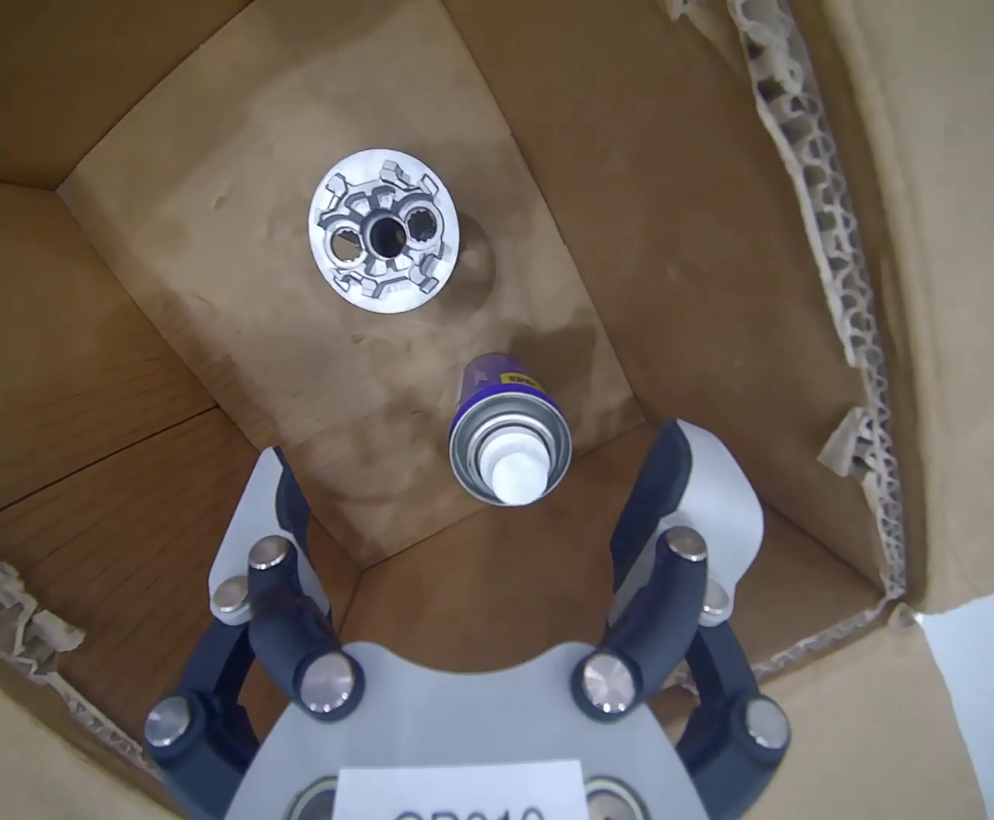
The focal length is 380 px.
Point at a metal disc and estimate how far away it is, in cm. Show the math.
Location: (384, 231)
Edges: (383, 149), (383, 312)
Apparent span = 312 - 149 = 163 px
Physical span ≈ 6.1 cm
Distance = focal length · physical span / apparent span = 380 · 6.1 / 163 = 14.2 cm
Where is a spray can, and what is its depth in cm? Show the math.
Location: (502, 420)
Edges: (453, 418), (572, 447)
Apparent span = √((572 - 453)² + (447 - 418)²) = 122 px
Physical span ≈ 4.2 cm
Distance = focal length · physical span / apparent span = 380 · 4.2 / 122 = 13.1 cm
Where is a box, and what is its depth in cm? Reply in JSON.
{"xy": [116, 375], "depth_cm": 17.1}
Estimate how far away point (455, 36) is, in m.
0.16
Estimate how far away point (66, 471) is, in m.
0.13
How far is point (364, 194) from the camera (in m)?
0.14
